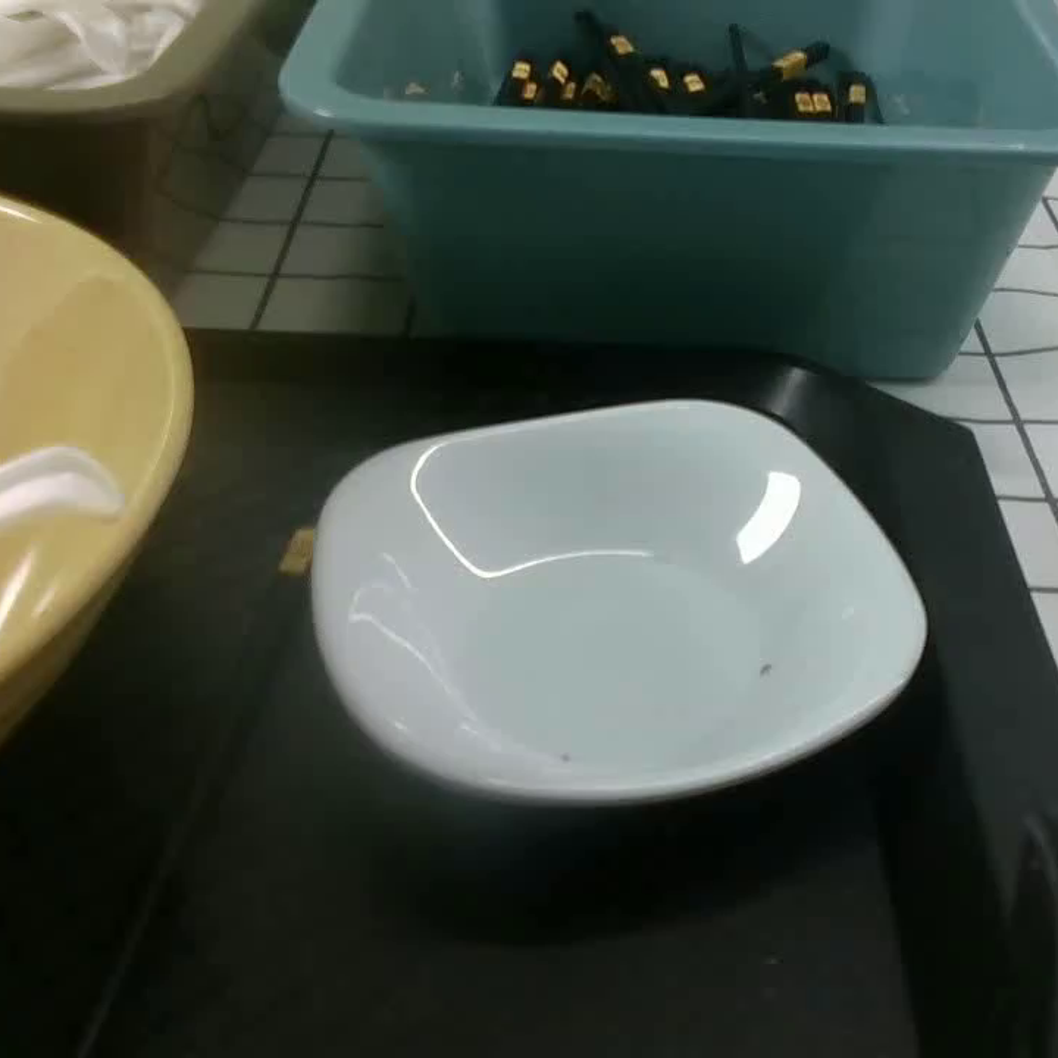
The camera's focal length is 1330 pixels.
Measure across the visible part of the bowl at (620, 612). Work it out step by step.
Actual size ≈ 13.0 cm
Edges: (322, 653), (901, 561)
Size in the image = √((901 − 322)² + (653 − 561)²) = 586 px
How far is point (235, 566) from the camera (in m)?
0.344
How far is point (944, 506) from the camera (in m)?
0.342
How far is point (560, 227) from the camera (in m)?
0.382
